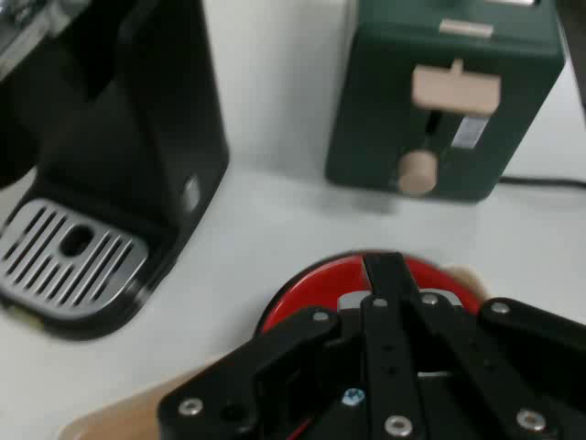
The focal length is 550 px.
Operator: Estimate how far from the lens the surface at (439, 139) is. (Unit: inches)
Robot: ~14.2 inches
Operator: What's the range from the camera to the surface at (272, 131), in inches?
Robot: ~18.2 inches
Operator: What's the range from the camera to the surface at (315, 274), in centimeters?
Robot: ~34.7 centimeters
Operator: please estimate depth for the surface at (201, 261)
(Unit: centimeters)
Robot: ~39.3 centimeters
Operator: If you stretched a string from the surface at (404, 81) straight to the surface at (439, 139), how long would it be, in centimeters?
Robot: ~5.7 centimeters
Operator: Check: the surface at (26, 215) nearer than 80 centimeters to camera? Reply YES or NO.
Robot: YES
